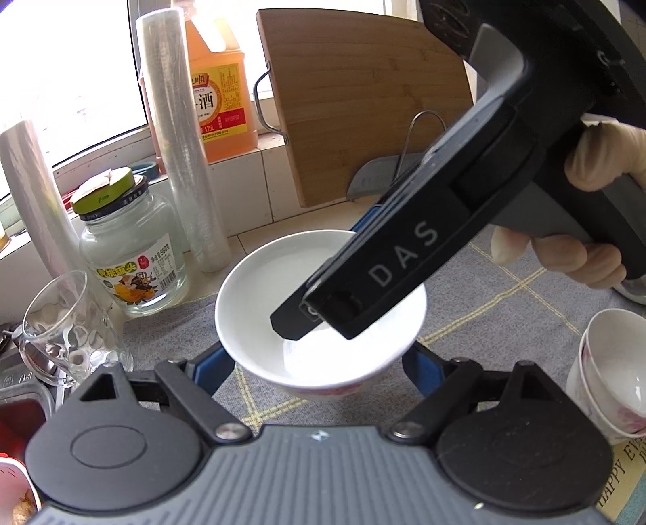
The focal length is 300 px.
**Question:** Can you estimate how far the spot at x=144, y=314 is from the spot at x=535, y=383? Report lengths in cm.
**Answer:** About 33.6 cm.

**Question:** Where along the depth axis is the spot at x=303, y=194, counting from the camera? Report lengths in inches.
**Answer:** 12.8 in from the camera.

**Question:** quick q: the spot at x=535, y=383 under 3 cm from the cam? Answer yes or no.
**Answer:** no

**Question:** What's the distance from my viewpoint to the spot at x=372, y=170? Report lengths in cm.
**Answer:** About 34.9 cm from the camera.

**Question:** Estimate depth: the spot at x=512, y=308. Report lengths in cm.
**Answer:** The camera is 25.4 cm from the spot at x=512, y=308.

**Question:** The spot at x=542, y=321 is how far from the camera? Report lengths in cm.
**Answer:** The depth is 23.9 cm.

